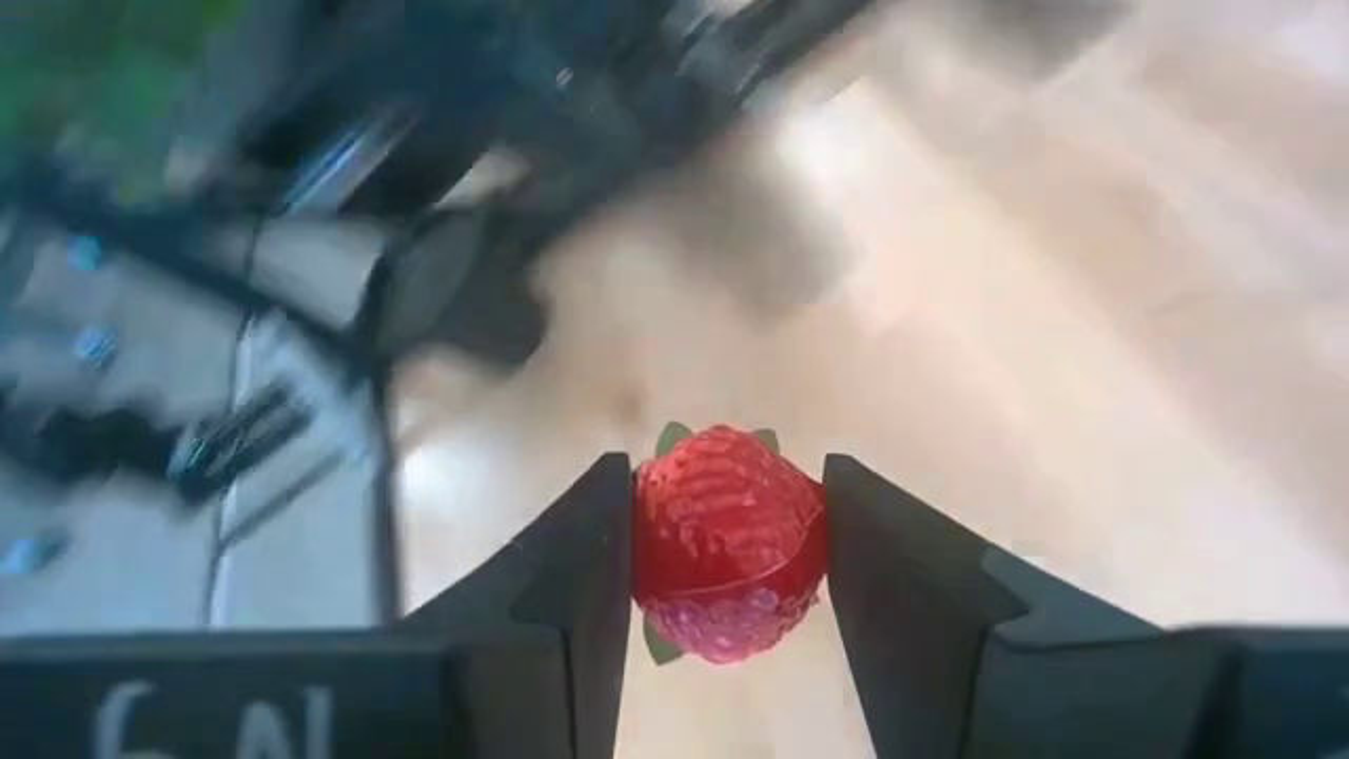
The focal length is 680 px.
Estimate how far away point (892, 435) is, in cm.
35.7
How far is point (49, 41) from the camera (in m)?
0.273
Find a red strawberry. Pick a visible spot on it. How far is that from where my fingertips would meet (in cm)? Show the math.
Where the fingertips would meet: pixel (740, 494), depth: about 10.9 cm
Red strawberry: pixel (728, 519), depth: about 9.4 cm
Forward = object depth - fingertip depth = 9.4 - 10.9 = -1.5 cm
Right of the fingertips: about -0.3 cm
Down from the fingertips: about 0.1 cm
Straight-line distance = sqrt(forward^2 + right^2 + down^2) = sqrt((-1.5)^2 + (-0.3)^2 + 0.1^2) = 1.5 cm
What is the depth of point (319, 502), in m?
0.595
